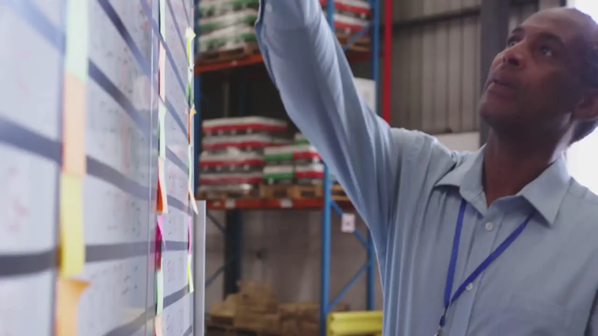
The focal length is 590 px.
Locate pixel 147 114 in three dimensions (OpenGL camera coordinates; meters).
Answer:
(-0.28, 0.10, -1.10)

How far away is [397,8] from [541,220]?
4.81 meters

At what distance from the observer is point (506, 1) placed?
5164 millimetres

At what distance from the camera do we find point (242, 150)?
219 inches

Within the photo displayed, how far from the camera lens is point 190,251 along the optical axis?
180 cm

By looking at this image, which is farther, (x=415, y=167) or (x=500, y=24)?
(x=500, y=24)

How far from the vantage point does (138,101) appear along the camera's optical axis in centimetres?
104

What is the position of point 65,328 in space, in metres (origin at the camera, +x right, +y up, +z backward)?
(-0.26, -0.18, -0.65)

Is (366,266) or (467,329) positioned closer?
(467,329)

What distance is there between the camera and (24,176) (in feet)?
1.78

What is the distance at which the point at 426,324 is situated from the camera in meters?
1.57

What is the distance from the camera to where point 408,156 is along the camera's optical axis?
1.72m

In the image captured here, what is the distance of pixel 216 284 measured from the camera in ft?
22.6

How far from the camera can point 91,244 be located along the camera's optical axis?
2.48 feet

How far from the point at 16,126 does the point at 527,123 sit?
1.37 m

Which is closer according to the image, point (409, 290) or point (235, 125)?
point (409, 290)

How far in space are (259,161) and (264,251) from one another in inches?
59.4

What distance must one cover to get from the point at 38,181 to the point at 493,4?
5.17 metres

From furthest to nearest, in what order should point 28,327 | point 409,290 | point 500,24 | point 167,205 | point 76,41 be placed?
point 500,24, point 409,290, point 167,205, point 76,41, point 28,327

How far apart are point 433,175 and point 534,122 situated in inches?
12.3

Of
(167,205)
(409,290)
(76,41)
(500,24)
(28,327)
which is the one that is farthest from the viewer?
(500,24)

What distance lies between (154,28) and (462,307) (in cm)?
101

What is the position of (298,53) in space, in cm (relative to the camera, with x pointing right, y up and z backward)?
(0, 24, -126)
